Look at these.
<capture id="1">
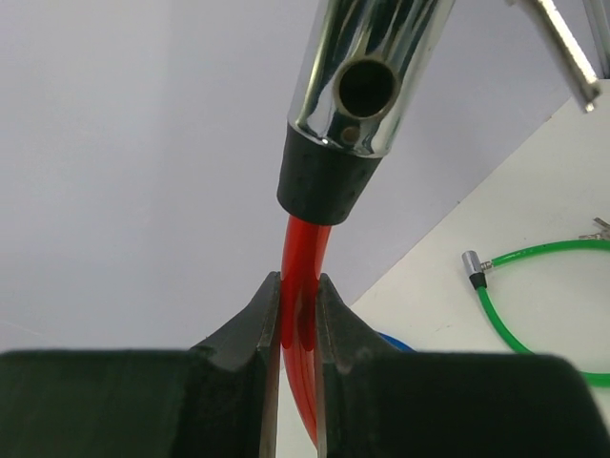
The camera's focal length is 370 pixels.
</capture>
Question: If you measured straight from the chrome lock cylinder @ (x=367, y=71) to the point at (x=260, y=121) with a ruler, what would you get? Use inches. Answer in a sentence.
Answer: In the real scene, the chrome lock cylinder @ (x=367, y=71) and the point at (x=260, y=121) are separated by 19 inches, point to point.

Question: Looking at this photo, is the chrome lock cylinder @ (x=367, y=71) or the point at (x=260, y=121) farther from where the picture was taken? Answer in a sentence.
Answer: Of the chrome lock cylinder @ (x=367, y=71) and the point at (x=260, y=121), the more distant from the viewpoint is the point at (x=260, y=121).

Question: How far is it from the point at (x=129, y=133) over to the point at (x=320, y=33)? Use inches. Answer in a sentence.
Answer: Going straight from the point at (x=129, y=133) to the point at (x=320, y=33) covers 19 inches.

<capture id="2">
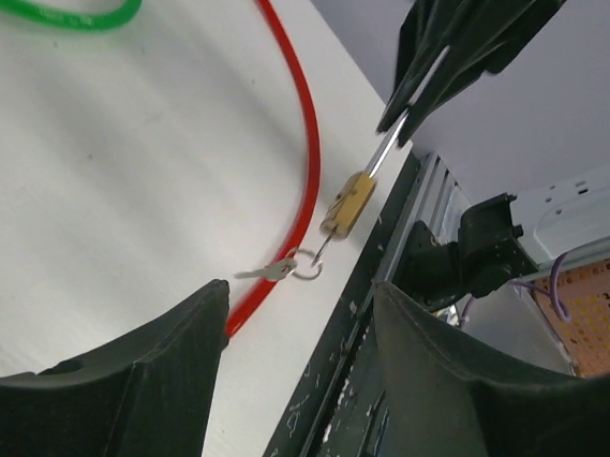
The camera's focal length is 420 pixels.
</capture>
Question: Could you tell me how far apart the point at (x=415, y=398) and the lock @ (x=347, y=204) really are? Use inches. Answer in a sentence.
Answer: The direct distance between the point at (x=415, y=398) and the lock @ (x=347, y=204) works out to 4 inches.

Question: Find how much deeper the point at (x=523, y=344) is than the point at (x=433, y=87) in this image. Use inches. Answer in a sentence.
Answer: Relative to the point at (x=433, y=87), the point at (x=523, y=344) is further back by 20 inches.

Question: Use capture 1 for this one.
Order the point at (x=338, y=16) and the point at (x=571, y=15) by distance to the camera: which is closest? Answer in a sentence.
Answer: In the comparison between the point at (x=338, y=16) and the point at (x=571, y=15), the closer to the camera is the point at (x=338, y=16).

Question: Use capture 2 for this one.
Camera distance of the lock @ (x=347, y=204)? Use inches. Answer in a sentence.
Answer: The lock @ (x=347, y=204) appears at a camera distance of 7 inches.

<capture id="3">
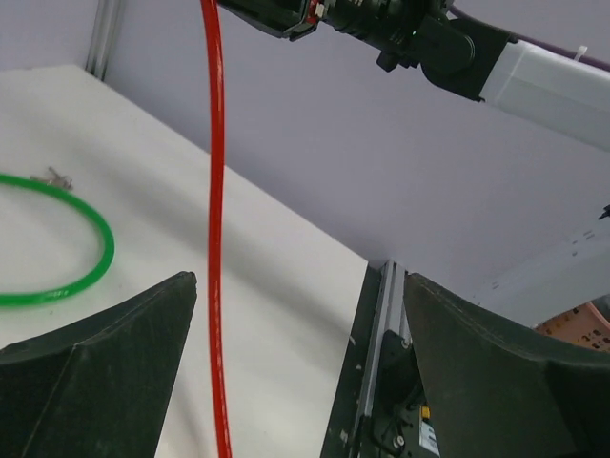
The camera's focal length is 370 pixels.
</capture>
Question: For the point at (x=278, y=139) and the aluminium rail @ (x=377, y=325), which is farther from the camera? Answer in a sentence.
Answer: Between the point at (x=278, y=139) and the aluminium rail @ (x=377, y=325), the object deeper in the scene is the point at (x=278, y=139).

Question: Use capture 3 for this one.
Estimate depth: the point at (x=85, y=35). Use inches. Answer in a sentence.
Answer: The camera sees the point at (x=85, y=35) at a depth of 28 inches.

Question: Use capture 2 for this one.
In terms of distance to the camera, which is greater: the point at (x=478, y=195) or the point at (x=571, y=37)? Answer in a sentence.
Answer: Out of the point at (x=478, y=195) and the point at (x=571, y=37), the one further from the camera is the point at (x=478, y=195).

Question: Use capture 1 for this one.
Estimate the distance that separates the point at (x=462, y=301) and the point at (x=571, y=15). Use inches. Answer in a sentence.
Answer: distance from the point at (x=462, y=301) to the point at (x=571, y=15) is roughly 20 inches

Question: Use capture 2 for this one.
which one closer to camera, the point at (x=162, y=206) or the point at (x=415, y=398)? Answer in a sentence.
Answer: Of the two, the point at (x=162, y=206) and the point at (x=415, y=398), the one nearest the camera is the point at (x=415, y=398).

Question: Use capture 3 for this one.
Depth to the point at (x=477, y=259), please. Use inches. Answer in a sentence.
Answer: The range from the camera to the point at (x=477, y=259) is 30 inches.

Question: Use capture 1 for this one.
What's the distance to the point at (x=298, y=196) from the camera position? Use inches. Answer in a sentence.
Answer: The depth of the point at (x=298, y=196) is 3 inches.

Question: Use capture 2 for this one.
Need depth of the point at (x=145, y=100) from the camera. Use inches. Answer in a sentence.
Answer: The estimated depth of the point at (x=145, y=100) from the camera is 14 inches.

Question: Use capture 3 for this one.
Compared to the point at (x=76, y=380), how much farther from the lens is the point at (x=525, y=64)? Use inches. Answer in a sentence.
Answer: Measured from the camera, the point at (x=525, y=64) sits behind the point at (x=76, y=380) by 9 inches.

